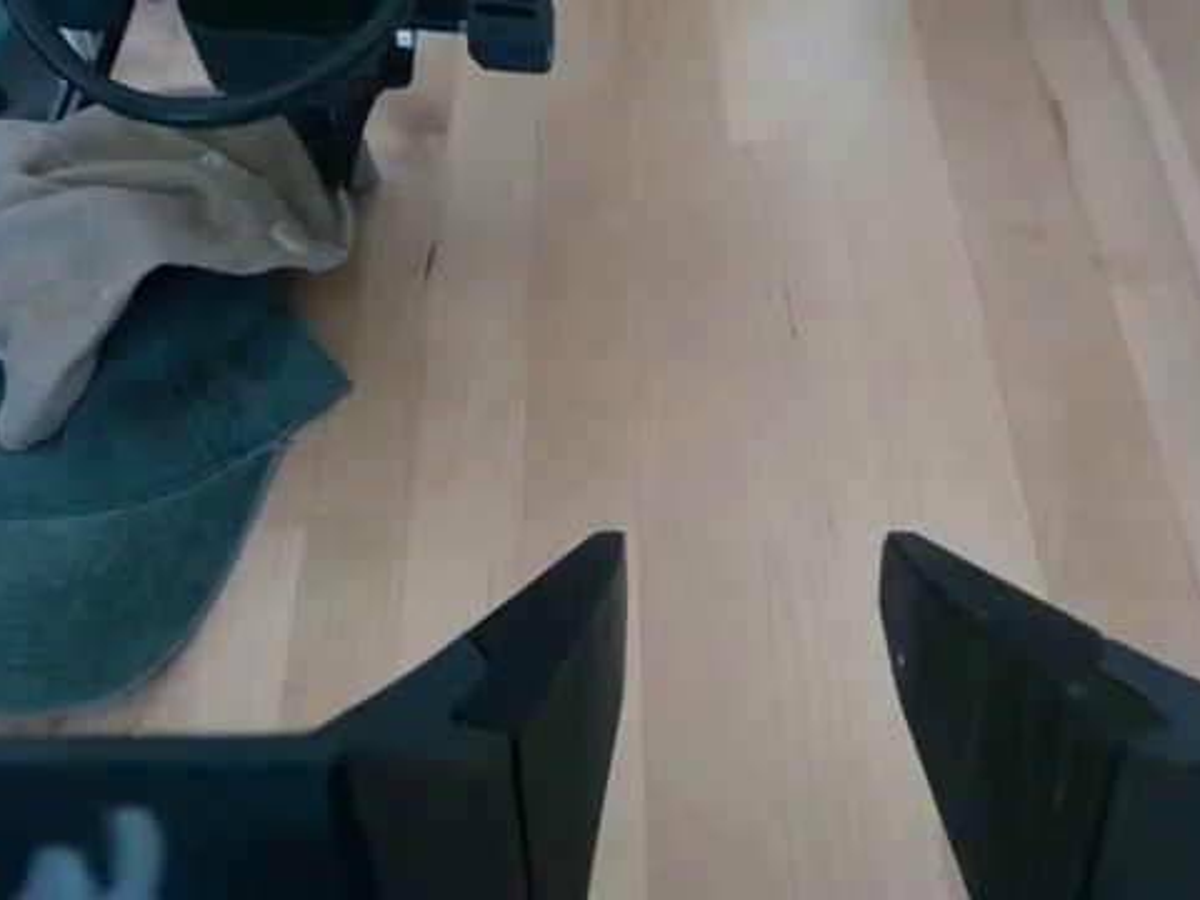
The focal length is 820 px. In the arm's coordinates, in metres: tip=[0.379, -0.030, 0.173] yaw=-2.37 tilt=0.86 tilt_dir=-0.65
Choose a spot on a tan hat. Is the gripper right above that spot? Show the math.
Tan hat: pixel (93, 213)
Going straight down, the gripper lands at: (791, 761)
Gap right in the picture ~ -0.243 m
Gap up in the picture ~ 0.185 m
Picture right, in the arm's axes = (cos(yaw), sin(yaw)) = (cos(-2.37), sin(-2.37)) = (-0.717, -0.697)
Picture up, in the arm's axes = (-sin(yaw), cos(yaw)) = (0.697, -0.717)
Move = gap right * picture right + gap up * picture up = -0.243 * (-0.717, -0.697) + 0.185 * (0.697, -0.717) = (0.303, 0.037) m
Target = tip + move = (0.379, -0.030) + (0.303, 0.037) = (0.682, 0.007) m
Length of the move = sqrt(0.303**2 + 0.037**2) = 0.305 m
Lined up (within 0.02 m)? 0.305 >= 0.02, so no
